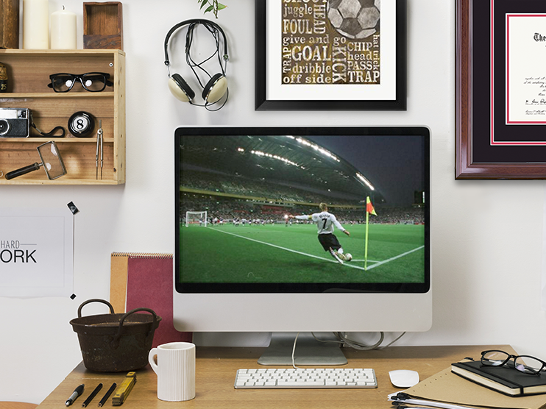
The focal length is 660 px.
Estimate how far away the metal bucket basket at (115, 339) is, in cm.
158.9
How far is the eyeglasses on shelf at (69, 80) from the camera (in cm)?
182.8
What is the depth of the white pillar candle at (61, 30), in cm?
181.6
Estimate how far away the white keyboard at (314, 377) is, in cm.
153.7
